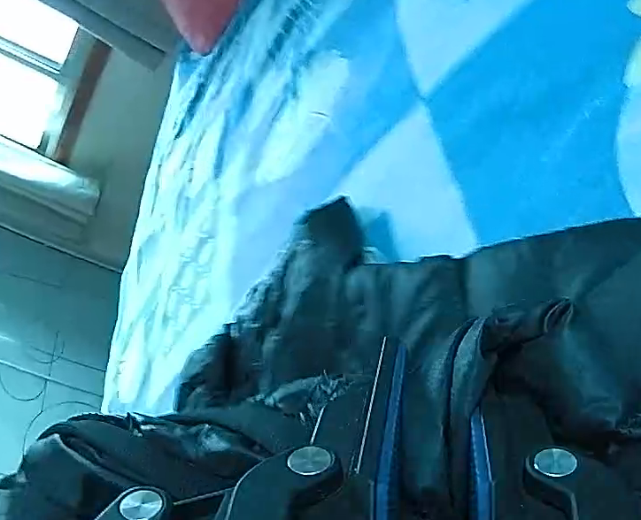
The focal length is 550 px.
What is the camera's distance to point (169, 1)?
48.16 inches

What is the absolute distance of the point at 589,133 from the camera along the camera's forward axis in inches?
6.60

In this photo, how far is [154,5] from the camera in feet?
4.75

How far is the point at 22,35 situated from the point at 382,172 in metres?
2.08

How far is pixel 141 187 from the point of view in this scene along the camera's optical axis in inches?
85.54

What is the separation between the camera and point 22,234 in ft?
7.67

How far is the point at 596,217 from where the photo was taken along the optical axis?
0.16 meters

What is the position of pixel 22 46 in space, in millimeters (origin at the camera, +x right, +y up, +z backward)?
(-1221, 787, -1804)

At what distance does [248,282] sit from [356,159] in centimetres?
14.5

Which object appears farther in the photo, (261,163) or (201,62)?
(201,62)

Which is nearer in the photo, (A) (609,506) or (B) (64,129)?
(A) (609,506)

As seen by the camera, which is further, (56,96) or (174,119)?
(56,96)

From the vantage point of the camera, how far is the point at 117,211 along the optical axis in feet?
7.49

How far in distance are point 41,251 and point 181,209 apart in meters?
1.99

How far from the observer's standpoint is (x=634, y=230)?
0.14m

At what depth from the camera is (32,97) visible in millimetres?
1991

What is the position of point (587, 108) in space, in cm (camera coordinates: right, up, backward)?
(9.3, 5.4, -17.1)

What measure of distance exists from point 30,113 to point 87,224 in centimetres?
55.8

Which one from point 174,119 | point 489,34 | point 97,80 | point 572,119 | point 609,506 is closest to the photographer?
point 609,506

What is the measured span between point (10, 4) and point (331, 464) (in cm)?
221.2

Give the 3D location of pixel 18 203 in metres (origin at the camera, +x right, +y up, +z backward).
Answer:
(-1.371, 0.217, -2.164)

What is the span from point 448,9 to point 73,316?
2410mm

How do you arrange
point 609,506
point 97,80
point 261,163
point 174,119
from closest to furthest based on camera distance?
1. point 609,506
2. point 261,163
3. point 174,119
4. point 97,80
